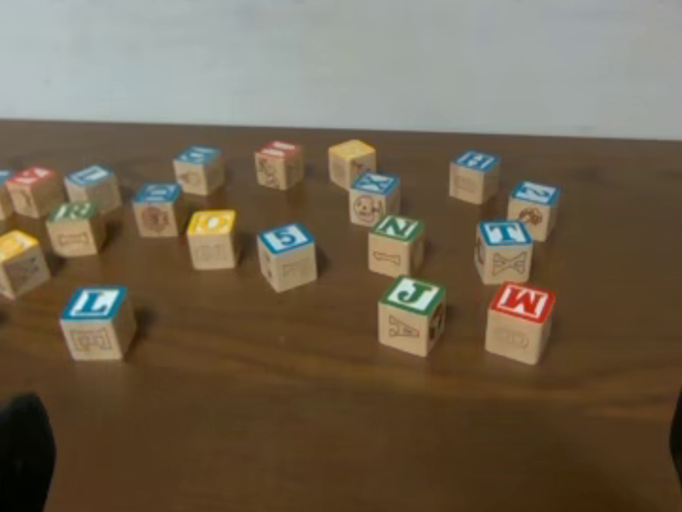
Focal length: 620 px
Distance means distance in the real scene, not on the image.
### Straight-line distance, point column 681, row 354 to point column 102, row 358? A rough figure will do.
roughly 33 cm

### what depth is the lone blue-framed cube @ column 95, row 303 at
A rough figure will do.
roughly 35 cm

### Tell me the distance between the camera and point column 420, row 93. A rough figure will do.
roughly 60 cm

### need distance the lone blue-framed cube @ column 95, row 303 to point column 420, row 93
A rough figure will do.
roughly 38 cm

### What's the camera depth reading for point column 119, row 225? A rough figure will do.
roughly 49 cm

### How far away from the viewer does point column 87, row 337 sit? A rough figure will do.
roughly 35 cm

